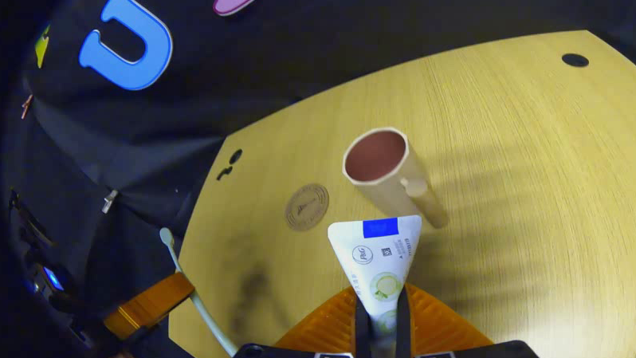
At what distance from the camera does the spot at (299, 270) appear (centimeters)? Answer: Roughly 34.5 cm.
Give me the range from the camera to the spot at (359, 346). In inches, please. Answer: Roughly 2.9 in.
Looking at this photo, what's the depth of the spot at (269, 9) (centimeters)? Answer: Roughly 38.8 cm.
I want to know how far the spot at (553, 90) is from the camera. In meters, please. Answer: Roughly 0.241 m.
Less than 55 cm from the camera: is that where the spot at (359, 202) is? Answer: Yes.
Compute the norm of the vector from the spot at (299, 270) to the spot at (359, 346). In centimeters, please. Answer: Roughly 28.5 cm.
